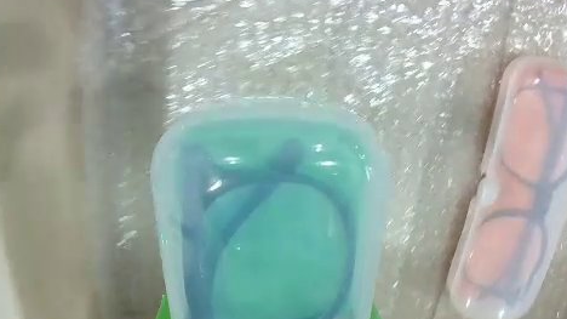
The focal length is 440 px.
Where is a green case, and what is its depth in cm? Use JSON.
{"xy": [262, 273], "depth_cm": 10.5}
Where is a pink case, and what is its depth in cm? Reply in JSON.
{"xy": [522, 189], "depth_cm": 22.7}
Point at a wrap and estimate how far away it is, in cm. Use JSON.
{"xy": [310, 33], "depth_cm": 21.2}
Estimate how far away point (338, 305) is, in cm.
10.9
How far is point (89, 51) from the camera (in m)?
0.19
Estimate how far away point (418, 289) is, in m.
0.27
